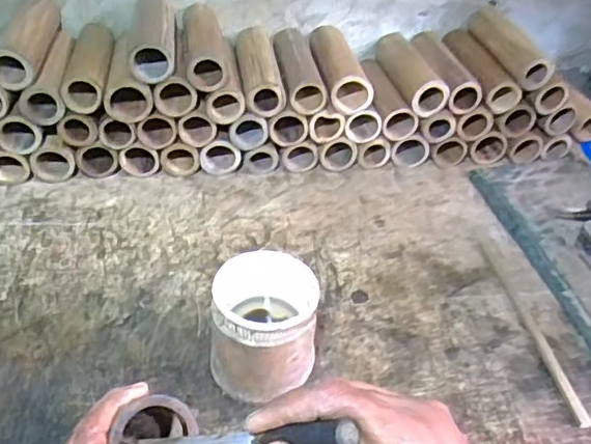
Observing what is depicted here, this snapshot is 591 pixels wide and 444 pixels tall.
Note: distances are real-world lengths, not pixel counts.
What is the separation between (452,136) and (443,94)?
3.06 inches

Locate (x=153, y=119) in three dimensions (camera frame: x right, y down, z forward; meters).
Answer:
(-0.191, -0.138, 0.799)

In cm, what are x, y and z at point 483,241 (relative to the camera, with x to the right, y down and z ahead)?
(25.2, 2.6, 79.4)

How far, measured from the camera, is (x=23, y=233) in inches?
29.68

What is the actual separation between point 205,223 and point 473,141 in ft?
1.389

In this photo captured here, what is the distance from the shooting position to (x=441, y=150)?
36.20 inches

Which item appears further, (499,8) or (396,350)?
(499,8)

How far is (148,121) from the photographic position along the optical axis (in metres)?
0.800

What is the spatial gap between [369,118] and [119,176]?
0.369 meters

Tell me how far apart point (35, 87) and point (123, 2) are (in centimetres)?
21.1

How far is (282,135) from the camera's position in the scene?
2.832 feet

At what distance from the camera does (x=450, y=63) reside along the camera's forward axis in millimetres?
866

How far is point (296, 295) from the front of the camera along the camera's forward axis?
0.551m

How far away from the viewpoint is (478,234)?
0.803 m

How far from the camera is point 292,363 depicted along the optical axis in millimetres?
553

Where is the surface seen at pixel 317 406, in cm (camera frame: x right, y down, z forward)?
(1.0, 7.9, 25.4)

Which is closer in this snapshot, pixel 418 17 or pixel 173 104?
pixel 173 104

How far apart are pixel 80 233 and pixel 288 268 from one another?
0.341 meters

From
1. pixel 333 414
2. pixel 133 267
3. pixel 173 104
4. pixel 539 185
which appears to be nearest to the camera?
pixel 333 414

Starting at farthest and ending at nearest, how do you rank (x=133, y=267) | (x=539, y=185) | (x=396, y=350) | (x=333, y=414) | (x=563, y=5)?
(x=563, y=5) → (x=539, y=185) → (x=133, y=267) → (x=396, y=350) → (x=333, y=414)

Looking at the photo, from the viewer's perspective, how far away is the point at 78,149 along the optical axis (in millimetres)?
816

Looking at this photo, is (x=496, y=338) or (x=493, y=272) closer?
(x=496, y=338)

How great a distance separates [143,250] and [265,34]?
1.272 feet
